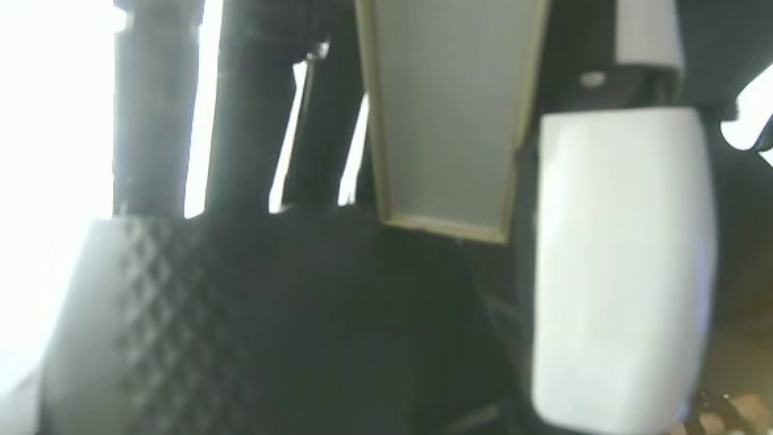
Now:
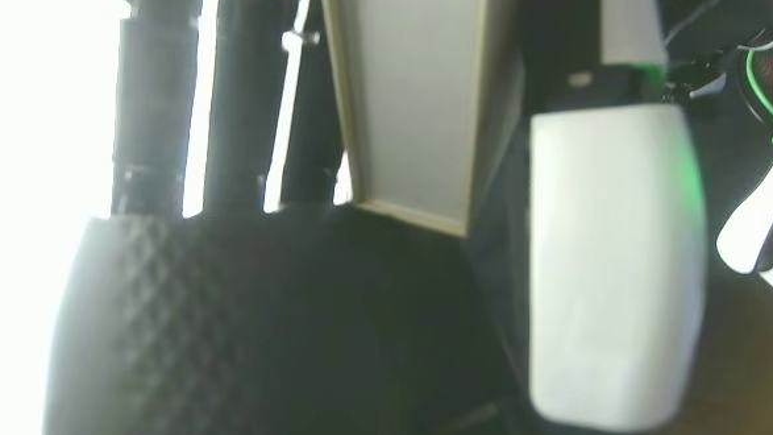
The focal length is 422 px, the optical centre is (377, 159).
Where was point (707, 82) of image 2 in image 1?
out of view
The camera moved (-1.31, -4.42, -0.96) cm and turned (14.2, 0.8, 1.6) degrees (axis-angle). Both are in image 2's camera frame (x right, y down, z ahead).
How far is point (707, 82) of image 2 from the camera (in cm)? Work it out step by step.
In image 1: out of view, so can't triangulate
Estimated depth ≈ 34.9 cm
